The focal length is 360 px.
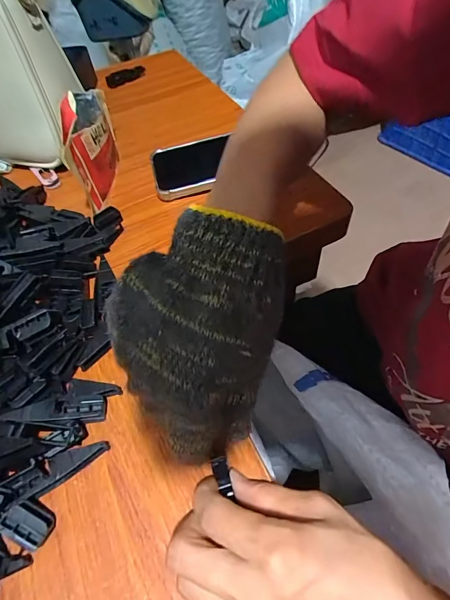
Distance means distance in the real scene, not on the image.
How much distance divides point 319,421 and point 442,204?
3.527ft

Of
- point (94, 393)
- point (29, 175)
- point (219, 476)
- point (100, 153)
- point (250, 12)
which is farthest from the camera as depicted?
point (250, 12)

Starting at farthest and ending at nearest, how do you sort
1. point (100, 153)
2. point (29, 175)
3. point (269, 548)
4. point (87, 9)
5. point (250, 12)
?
1. point (250, 12)
2. point (87, 9)
3. point (29, 175)
4. point (100, 153)
5. point (269, 548)

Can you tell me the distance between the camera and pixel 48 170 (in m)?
0.44

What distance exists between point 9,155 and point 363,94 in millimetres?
393

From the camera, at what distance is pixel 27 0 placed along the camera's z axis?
0.34m

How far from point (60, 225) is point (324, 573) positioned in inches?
13.46

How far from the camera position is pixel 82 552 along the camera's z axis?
0.699 feet

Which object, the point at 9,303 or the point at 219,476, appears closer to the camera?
the point at 219,476

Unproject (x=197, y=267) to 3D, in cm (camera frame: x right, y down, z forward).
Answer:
(-1.3, -1.6, 17.7)

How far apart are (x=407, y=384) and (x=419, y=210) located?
1.04m

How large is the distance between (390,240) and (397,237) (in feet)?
0.07

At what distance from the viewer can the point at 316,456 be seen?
1.233ft

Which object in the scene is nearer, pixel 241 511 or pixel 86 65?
pixel 241 511

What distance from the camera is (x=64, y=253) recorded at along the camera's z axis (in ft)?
1.07

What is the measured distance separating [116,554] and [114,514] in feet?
0.07

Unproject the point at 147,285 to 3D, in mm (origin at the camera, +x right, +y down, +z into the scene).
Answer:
(-39, -7, 182)

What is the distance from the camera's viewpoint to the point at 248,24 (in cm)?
182.0

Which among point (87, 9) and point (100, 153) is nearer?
point (100, 153)

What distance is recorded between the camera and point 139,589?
7.92 inches

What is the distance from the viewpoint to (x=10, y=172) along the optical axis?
448mm

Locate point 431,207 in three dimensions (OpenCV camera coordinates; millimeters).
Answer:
(635, -285, 1121)

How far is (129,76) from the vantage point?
574 millimetres
